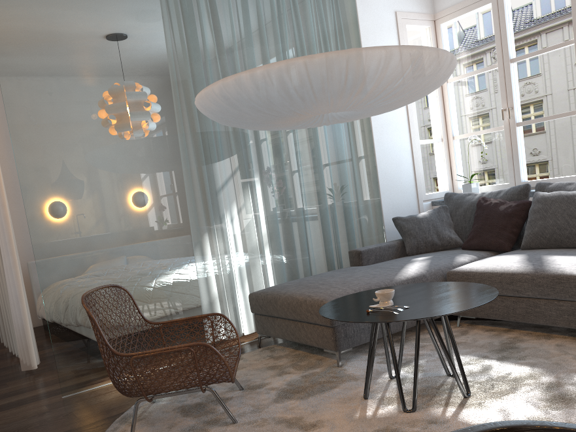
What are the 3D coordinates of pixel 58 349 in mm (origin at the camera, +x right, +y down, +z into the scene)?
(-1434, 837, 3581)

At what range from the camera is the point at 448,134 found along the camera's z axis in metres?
5.59

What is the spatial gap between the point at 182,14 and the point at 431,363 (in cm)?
289

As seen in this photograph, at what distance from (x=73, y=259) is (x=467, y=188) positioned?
11.1ft

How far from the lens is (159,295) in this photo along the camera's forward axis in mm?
3961

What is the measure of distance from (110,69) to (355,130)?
81.3 inches

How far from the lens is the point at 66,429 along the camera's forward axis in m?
2.98

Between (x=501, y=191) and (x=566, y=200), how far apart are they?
2.25 ft

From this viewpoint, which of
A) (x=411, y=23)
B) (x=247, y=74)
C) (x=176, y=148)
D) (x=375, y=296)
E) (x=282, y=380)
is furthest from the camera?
(x=411, y=23)

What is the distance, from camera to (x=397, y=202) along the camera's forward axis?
5226mm

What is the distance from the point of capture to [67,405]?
340cm

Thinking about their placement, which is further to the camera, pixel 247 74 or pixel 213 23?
pixel 213 23

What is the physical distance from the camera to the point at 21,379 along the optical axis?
421cm

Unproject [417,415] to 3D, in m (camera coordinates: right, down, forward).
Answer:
(0.57, 0.88, 2.46)

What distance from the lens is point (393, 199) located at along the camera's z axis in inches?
205

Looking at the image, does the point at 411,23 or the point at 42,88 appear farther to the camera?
the point at 411,23

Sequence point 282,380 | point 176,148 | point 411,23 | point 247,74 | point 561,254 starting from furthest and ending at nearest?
1. point 411,23
2. point 176,148
3. point 561,254
4. point 282,380
5. point 247,74

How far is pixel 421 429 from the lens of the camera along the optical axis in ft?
7.62

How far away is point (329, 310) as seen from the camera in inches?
109

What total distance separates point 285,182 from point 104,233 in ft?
4.80

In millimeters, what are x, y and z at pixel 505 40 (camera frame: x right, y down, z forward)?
(1834, -1474, 4980)

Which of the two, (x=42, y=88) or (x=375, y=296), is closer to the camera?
(x=375, y=296)

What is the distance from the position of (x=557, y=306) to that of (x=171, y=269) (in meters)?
2.47
